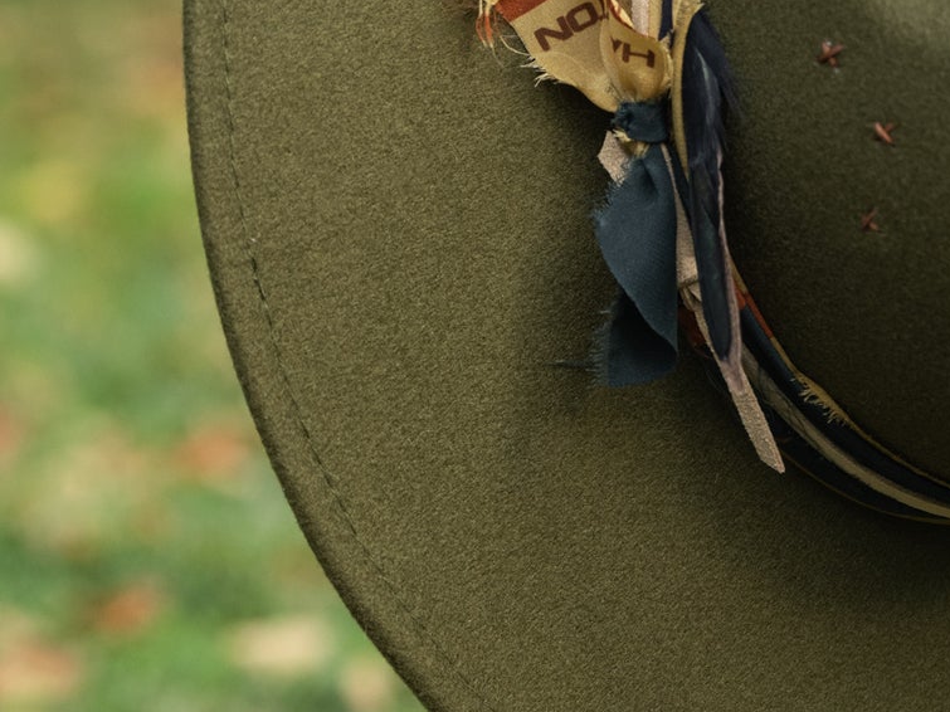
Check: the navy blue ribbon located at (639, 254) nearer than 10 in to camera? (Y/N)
N
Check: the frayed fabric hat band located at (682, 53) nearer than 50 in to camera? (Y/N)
Y
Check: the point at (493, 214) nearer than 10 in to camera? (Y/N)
N
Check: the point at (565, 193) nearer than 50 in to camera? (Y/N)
Y
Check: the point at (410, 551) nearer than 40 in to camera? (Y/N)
Y
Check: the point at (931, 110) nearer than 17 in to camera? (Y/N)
N
